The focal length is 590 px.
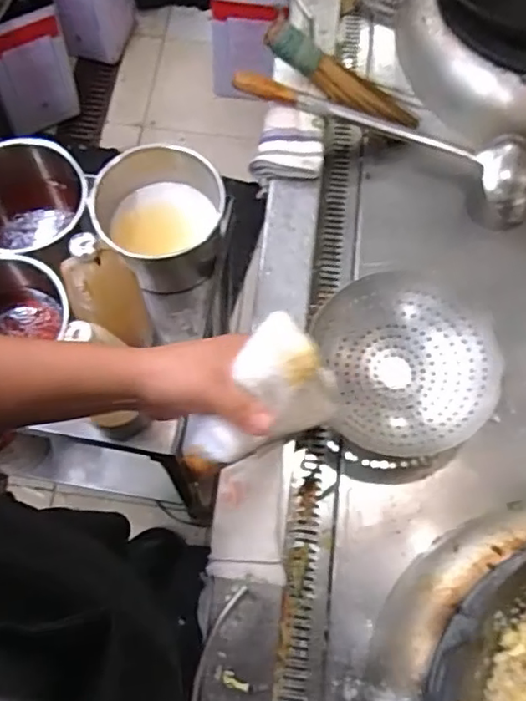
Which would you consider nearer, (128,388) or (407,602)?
(128,388)

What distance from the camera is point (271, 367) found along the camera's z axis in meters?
0.425

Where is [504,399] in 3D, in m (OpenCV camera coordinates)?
(0.348, 0.074, 0.876)

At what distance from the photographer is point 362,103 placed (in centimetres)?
101.9

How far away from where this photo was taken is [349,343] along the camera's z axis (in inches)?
34.05

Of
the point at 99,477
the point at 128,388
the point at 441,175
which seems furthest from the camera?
the point at 99,477

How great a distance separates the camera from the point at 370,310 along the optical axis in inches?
34.42

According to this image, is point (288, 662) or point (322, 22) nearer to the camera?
point (288, 662)

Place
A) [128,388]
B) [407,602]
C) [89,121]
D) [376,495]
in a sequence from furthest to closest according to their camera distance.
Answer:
[89,121] > [376,495] > [407,602] > [128,388]

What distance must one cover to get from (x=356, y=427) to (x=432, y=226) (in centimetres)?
43.9

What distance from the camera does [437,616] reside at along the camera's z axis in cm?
68.4

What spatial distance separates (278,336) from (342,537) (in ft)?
1.508

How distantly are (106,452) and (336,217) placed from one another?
0.728 meters

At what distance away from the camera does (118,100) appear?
6.754ft

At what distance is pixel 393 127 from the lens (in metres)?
1.029

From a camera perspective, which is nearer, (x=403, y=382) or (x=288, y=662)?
(x=288, y=662)

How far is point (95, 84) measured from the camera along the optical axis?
81.01 inches

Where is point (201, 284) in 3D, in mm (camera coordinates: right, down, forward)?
(-92, -95, 876)

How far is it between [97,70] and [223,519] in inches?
73.76

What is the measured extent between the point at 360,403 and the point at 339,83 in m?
0.538

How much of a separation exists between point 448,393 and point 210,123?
1562 millimetres

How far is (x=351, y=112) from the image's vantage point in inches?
39.19

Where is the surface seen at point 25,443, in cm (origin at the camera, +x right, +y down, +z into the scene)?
(-49.2, 19.3, 117.9)
